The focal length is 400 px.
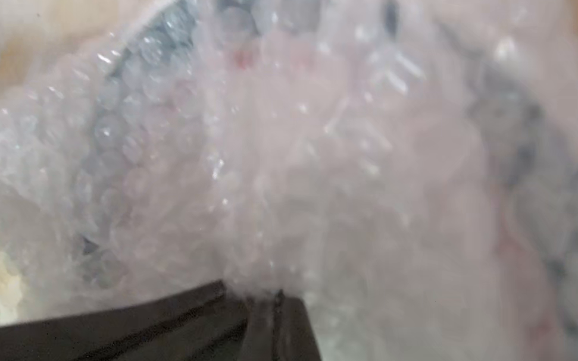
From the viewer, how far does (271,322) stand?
3.81 inches

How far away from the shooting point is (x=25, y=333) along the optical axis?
3.83 inches

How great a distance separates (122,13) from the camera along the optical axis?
0.507 ft

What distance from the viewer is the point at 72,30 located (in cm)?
17.7

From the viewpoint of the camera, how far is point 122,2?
154 mm

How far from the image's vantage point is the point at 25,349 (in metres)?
0.094

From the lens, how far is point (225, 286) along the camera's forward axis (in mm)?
117
